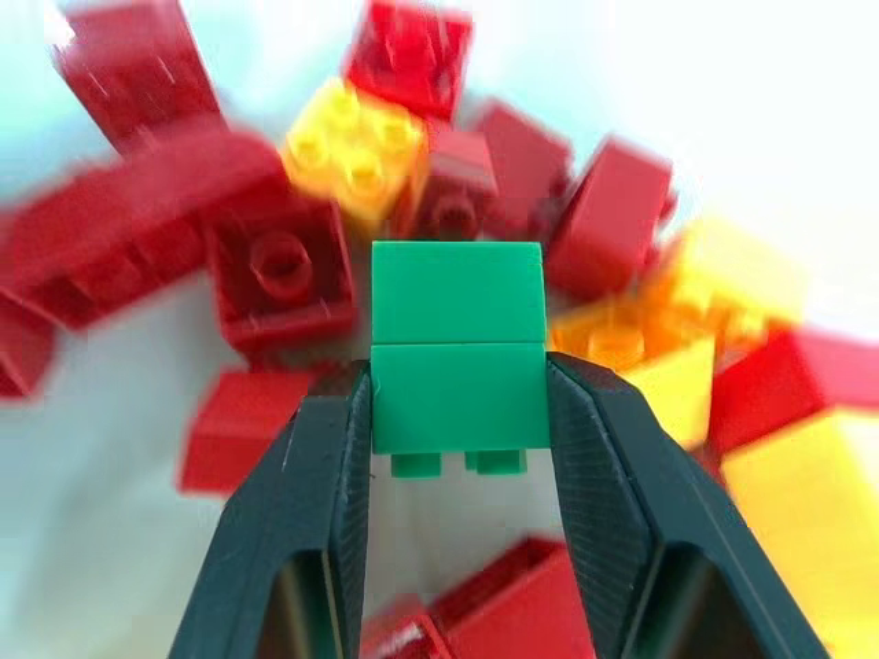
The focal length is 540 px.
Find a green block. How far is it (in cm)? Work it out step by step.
Pixel: (437, 291)
Opposite edges: (372, 293), (543, 293)
Span in pixels = 543 - 372 = 171 px
Physical span ~ 3.1 cm
Depth = focal length * physical span / span in pixels = 540 * 3.1 / 171 = 9.8 cm
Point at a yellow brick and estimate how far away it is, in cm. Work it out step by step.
Pixel: (352, 147)
Opposite edges: (297, 121), (404, 183)
Span in pixels = sqrt((404 - 297)**2 + (183 - 121)**2) = 124 px
Physical span ~ 3.1 cm
Depth = focal length * physical span / span in pixels = 540 * 3.1 / 124 = 13.5 cm
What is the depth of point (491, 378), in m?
0.096
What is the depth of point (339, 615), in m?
0.064
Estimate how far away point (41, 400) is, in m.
0.127
